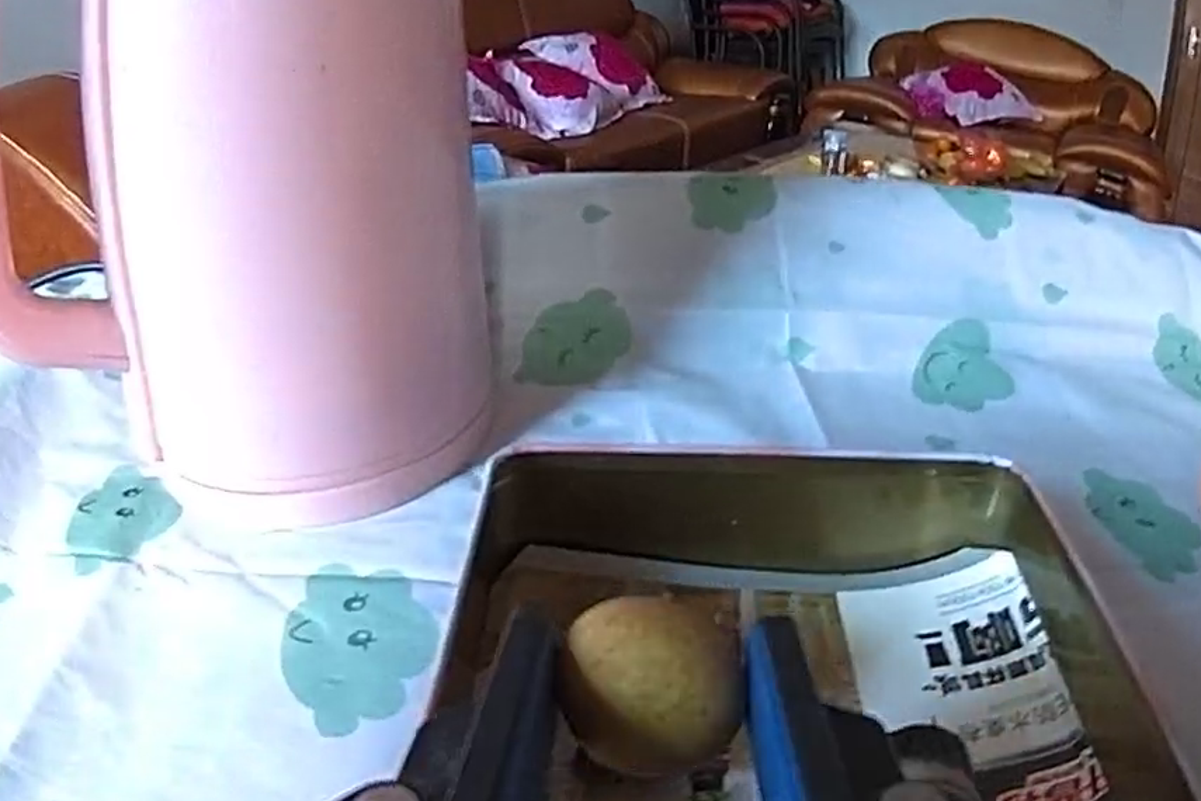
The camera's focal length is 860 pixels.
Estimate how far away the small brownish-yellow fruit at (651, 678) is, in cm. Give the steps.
True size ≈ 2.6 cm
Endpoints: (651, 593), (651, 779)
Size in pixels = 779 - 593 = 186 px
Depth = focal length · true size / size in pixels = 860 · 2.6 / 186 = 12.0 cm
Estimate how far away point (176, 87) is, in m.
0.202
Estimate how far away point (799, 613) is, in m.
0.241
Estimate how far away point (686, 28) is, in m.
4.123
